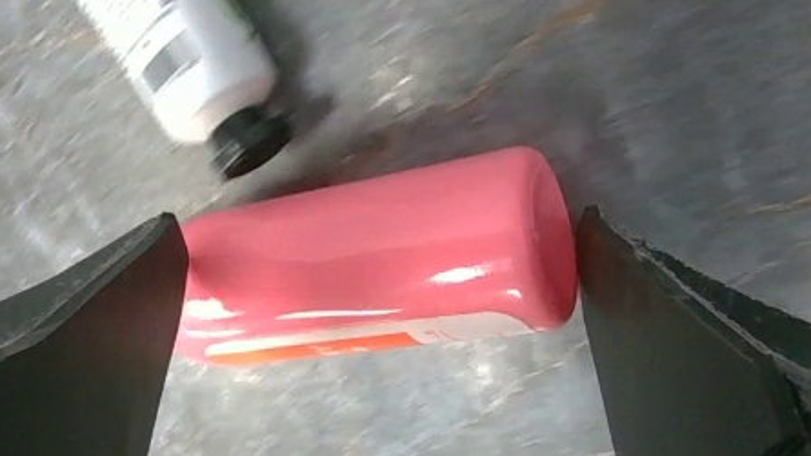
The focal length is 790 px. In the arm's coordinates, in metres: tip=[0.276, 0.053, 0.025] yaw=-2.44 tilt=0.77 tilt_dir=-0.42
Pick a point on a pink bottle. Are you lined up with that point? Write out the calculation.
Pink bottle: pixel (410, 258)
Going straight down, the gripper lands at: (378, 232)
Offset right in the image ≈ 0.011 m
Offset up in the image ≈ 0.000 m
Image right, in the arm's axes = (cos(yaw), sin(yaw)) = (cos(-2.44), sin(-2.44)) = (-0.764, -0.645)
Image up, in the arm's axes = (-sin(yaw), cos(yaw)) = (0.645, -0.764)
Move = offset right × image right + offset up × image up = 0.011 × (-0.764, -0.645) + 0.000 × (0.645, -0.764) = (-0.008, -0.007) m
Target = tip + move = (0.276, 0.053) + (-0.008, -0.007) = (0.268, 0.046) m
Distance to move = √((-0.008)² + (-0.007)²) = 0.011 m
Lined up (within 0.02 m)? 0.011 < 0.02, so yes
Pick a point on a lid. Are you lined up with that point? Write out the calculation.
Lid: pixel (248, 137)
Going straight down, the gripper lands at: (378, 232)
Offset right in the image ≈ -0.030 m
Offset up in the image ≈ 0.016 m
Image right, in the arm's axes = (cos(yaw), sin(yaw)) = (cos(-2.44), sin(-2.44)) = (-0.764, -0.645)
Image up, in the arm's axes = (-sin(yaw), cos(yaw)) = (0.645, -0.764)
Move = offset right × image right + offset up × image up = -0.030 × (-0.764, -0.645) + 0.016 × (0.645, -0.764) = (0.033, 0.007) m
Target = tip + move = (0.276, 0.053) + (0.033, 0.007) = (0.309, 0.060) m
Distance to move = √(0.033² + 0.007²) = 0.034 m
Lined up (within 0.02 m)? 0.034 ≥ 0.02, so no
